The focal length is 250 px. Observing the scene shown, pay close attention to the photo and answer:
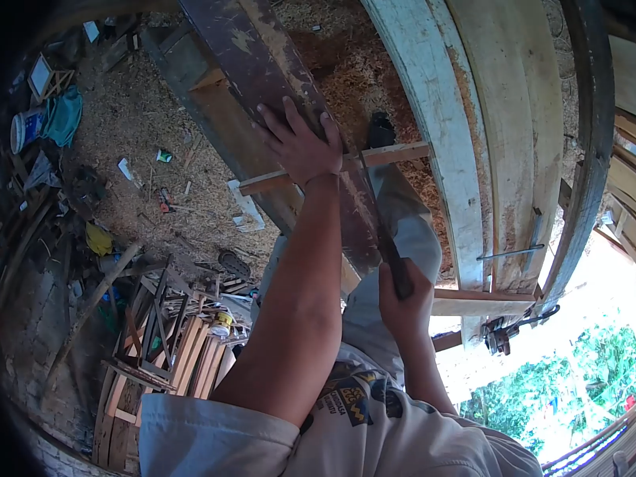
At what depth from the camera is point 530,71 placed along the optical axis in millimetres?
257

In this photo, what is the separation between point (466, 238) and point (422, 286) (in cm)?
39.4

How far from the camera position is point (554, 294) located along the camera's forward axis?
0.75m

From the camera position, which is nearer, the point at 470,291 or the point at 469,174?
the point at 469,174

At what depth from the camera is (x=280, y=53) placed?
0.32 metres

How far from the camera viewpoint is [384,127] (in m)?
0.79

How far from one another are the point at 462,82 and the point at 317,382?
0.52m

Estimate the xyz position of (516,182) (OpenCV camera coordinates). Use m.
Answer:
(0.475, -0.144, 0.438)

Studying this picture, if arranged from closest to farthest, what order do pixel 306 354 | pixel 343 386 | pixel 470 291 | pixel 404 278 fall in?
pixel 306 354
pixel 343 386
pixel 404 278
pixel 470 291

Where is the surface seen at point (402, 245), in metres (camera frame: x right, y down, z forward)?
(0.199, 0.016, 0.549)

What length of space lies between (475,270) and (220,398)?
779 millimetres

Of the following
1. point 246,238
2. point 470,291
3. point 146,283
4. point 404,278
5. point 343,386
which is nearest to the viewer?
point 343,386

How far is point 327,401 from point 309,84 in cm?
45.5

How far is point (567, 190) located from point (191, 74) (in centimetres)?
123.4

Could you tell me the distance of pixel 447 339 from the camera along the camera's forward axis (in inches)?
50.97

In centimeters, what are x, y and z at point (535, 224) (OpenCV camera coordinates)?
(60.5, -4.5, 48.3)

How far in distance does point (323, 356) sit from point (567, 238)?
971 mm

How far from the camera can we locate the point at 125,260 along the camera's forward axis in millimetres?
1486

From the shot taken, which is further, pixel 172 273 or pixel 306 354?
pixel 172 273

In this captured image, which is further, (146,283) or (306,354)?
(146,283)

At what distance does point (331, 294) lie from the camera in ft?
0.82

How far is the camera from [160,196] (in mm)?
1264

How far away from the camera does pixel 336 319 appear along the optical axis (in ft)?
0.80
